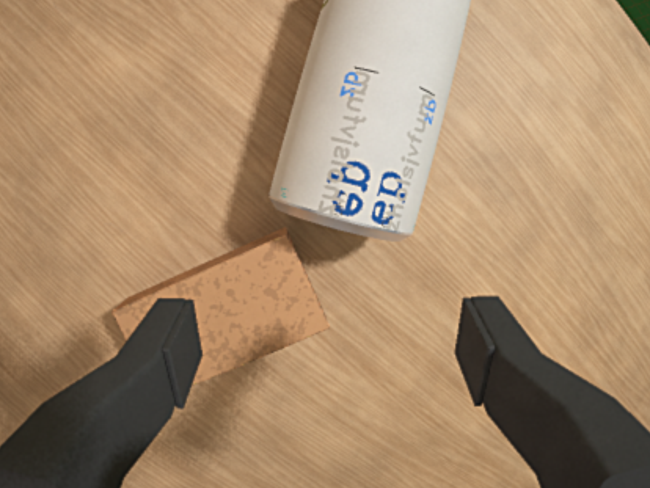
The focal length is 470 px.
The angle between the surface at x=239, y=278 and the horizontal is 0 deg.
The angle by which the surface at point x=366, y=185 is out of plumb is 88 deg.
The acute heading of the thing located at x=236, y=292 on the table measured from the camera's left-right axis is 23 deg.
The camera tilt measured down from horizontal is 79 deg.
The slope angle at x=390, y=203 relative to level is 23 deg.
